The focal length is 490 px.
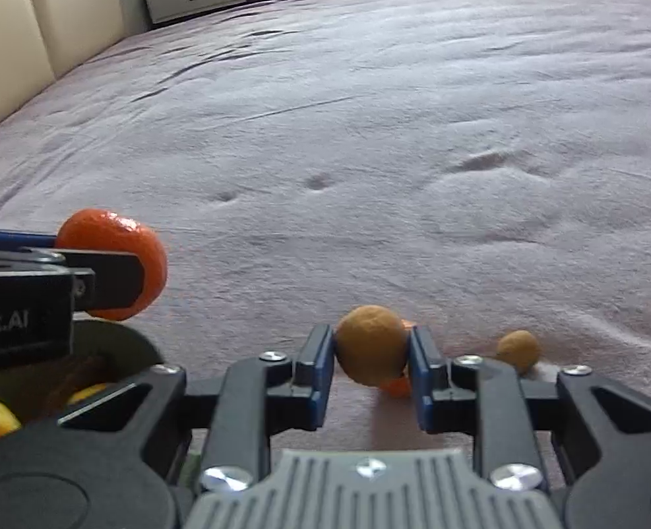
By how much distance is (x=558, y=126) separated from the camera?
19.01 inches

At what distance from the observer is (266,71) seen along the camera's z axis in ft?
2.782

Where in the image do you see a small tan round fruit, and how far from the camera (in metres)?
[369,345], 0.138 metres

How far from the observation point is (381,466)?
0.062 metres

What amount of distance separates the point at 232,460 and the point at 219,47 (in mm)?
1190

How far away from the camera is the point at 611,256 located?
321 mm

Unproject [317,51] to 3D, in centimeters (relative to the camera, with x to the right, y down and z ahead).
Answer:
(-2.0, -40.0, 87.8)

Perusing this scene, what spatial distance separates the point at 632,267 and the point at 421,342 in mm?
266

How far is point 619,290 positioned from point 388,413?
0.580 feet

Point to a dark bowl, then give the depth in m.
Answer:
[128,343], 0.285 m

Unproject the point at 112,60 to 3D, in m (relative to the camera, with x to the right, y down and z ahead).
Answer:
(-0.660, -0.597, 1.310)

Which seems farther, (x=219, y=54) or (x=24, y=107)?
(x=24, y=107)

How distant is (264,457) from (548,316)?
0.276 m

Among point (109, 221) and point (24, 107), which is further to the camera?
point (24, 107)

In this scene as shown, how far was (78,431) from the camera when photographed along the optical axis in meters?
0.067

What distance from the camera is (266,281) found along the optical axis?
1.308 ft

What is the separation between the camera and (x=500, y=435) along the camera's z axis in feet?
0.231

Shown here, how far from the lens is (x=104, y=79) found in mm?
1148

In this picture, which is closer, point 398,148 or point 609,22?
point 398,148
